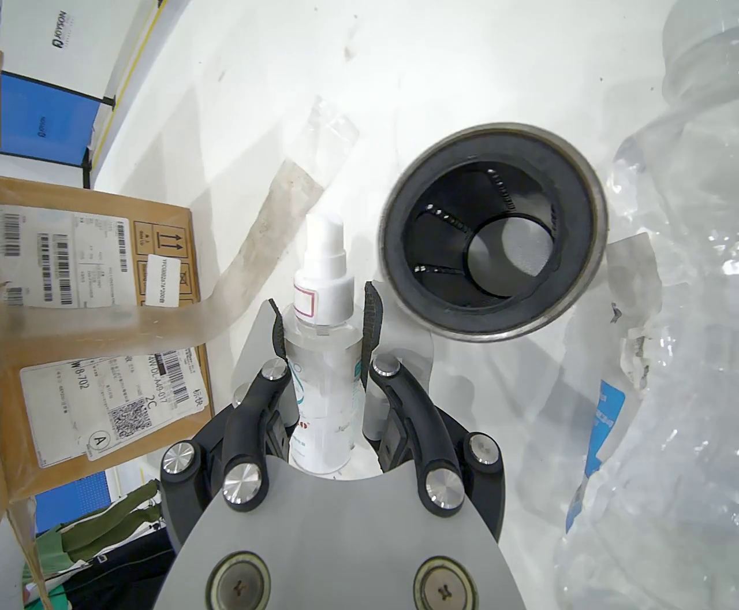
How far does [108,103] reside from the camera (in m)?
2.828

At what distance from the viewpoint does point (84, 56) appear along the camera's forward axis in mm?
2308

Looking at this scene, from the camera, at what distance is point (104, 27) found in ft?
6.913

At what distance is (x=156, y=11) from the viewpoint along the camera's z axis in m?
2.034

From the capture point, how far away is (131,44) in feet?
7.625

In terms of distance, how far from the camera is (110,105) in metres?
2.864

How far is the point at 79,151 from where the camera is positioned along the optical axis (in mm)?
3272

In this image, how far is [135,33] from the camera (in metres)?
2.230
